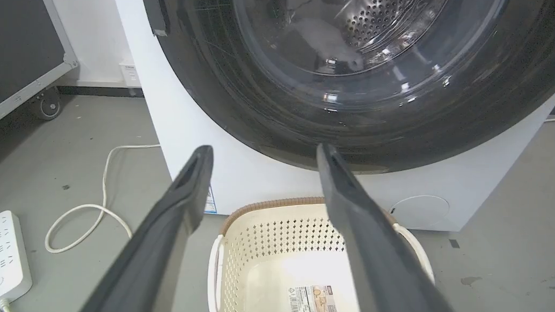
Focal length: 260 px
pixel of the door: (226, 89)
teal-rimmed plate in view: false
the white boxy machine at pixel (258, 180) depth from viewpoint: 504 millimeters
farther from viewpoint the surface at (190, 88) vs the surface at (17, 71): the surface at (17, 71)
